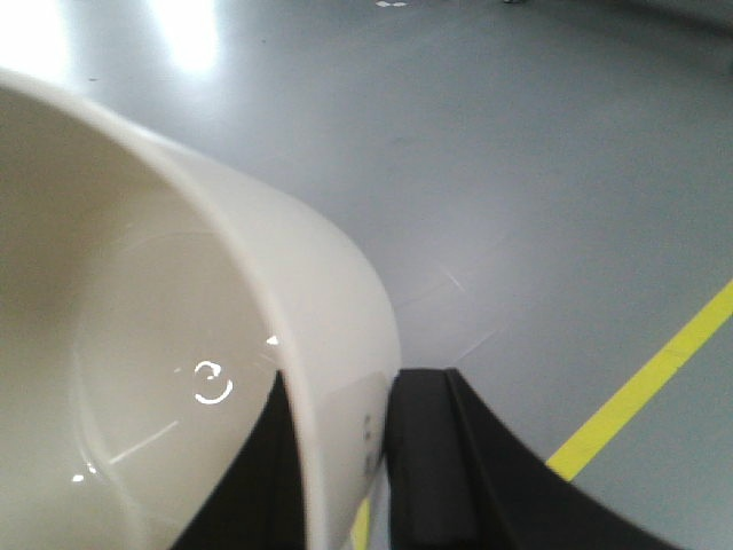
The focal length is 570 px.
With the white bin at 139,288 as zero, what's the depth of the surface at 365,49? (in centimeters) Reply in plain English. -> From the camera, the surface at 365,49 is more distant than the white bin at 139,288 by 222cm.
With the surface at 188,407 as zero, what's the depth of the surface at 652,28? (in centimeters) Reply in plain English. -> From the camera, the surface at 652,28 is more distant than the surface at 188,407 by 226cm.
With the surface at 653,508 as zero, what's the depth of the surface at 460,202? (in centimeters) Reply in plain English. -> From the camera, the surface at 460,202 is more distant than the surface at 653,508 by 63cm.
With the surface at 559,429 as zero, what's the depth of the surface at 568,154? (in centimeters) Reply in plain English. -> From the camera, the surface at 568,154 is more distant than the surface at 559,429 by 66cm.
